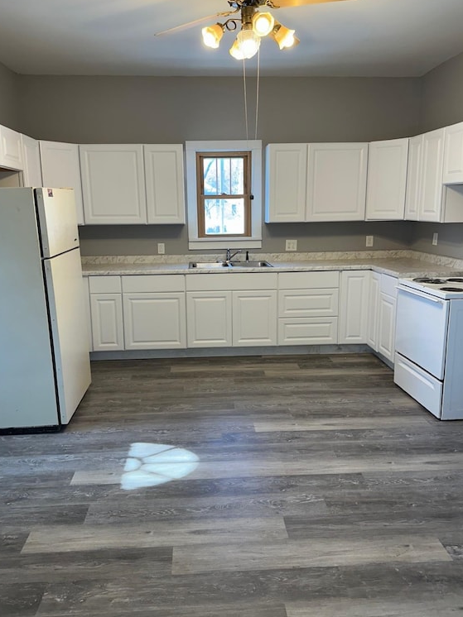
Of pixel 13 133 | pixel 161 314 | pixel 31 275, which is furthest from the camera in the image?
pixel 161 314

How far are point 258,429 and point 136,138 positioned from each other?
303 cm

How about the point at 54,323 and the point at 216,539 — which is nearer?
the point at 216,539

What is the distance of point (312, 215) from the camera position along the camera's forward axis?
14.1 ft

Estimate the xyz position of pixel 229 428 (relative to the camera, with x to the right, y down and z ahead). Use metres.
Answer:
(-0.01, 0.79, 2.95)

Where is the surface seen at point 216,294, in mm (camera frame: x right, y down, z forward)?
(-138, -127, 4134)

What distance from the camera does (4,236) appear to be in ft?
8.70

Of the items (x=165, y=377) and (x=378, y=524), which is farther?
(x=165, y=377)

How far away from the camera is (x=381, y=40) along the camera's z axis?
343 cm

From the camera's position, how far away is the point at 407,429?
9.56 feet

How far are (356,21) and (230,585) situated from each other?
134 inches

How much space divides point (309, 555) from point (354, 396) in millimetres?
1703

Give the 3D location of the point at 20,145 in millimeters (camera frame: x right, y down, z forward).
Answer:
(-1631, -1263, 3432)

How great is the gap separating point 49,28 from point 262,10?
148cm

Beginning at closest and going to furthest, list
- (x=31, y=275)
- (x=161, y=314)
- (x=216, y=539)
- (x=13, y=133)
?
(x=216, y=539) < (x=31, y=275) < (x=13, y=133) < (x=161, y=314)

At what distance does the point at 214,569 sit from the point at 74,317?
198cm

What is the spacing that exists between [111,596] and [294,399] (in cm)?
196

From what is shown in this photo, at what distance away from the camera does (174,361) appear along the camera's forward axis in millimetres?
4261

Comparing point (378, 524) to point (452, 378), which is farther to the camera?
point (452, 378)

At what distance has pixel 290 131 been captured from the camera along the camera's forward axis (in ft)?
14.5

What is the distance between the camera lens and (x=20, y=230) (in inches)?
104

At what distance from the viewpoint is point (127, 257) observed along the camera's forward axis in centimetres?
452

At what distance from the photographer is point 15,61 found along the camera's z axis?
3.76 metres
